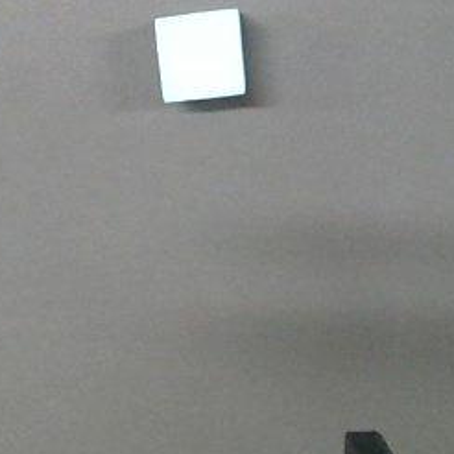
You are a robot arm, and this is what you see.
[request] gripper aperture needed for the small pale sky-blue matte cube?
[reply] Approx. 0.062 meters.
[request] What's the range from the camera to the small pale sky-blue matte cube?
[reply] Approx. 0.532 meters.
